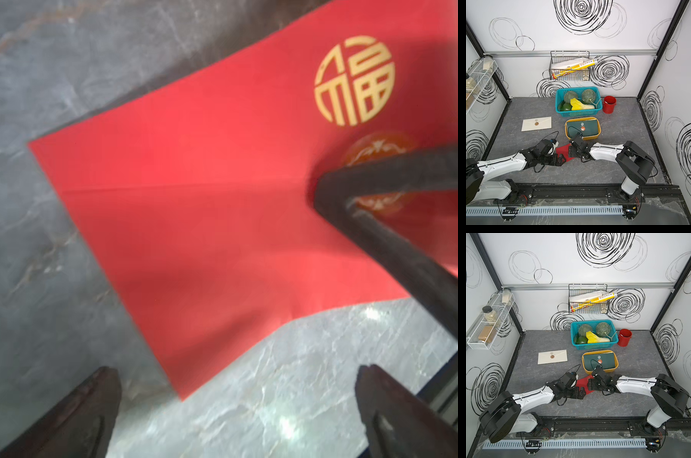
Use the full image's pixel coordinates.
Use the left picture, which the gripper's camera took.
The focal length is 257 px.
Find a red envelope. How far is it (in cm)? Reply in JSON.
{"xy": [209, 218], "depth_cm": 11.0}
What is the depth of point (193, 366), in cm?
11.4
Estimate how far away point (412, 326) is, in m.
0.197
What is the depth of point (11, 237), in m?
0.083
